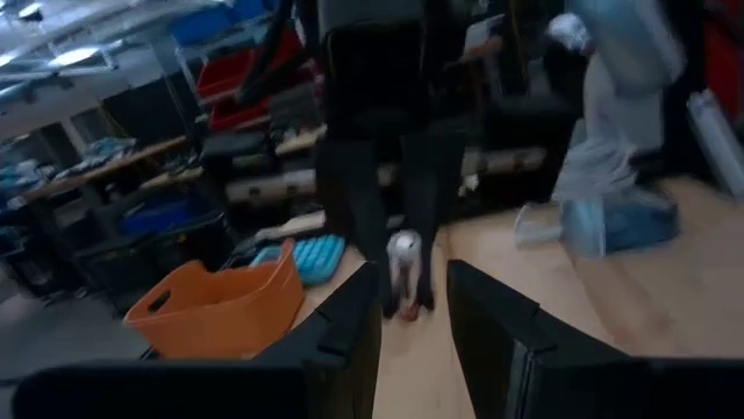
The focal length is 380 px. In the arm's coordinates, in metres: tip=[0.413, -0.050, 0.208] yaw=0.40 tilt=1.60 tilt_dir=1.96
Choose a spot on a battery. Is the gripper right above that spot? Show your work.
Battery: pixel (405, 258)
Going straight down, the gripper lands: below the picture
Gap right in the picture ≈ 0.000 m
Gap up in the picture ≈ 0.025 m
Picture right, in the arm's axes = (cos(yaw), sin(yaw)) = (cos(0.40), sin(0.40)) = (0.921, 0.389)
Picture up, in the arm's axes = (-sin(yaw), cos(yaw)) = (-0.389, 0.921)
Move = gap right × picture right + gap up × picture up = 0.000 × (0.921, 0.389) + 0.025 × (-0.389, 0.921) = (-0.010, 0.023) m
Target = tip + move = (0.413, -0.050) + (-0.010, 0.023) = (0.403, -0.027) m
Distance to move = √((-0.010)² + 0.023²) = 0.025 m
Lined up (within 0.02 m)? 0.025 ≥ 0.02, so no
